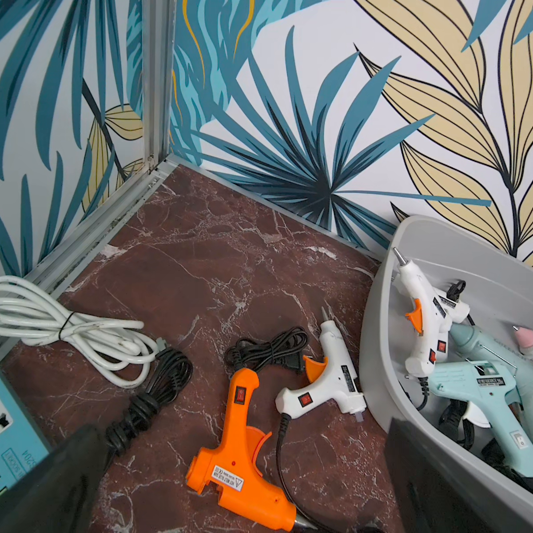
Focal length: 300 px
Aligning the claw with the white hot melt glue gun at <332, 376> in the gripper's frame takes 10 centimetres right and 18 centimetres down.
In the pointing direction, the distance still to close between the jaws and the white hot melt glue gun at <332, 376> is 19 centimetres.
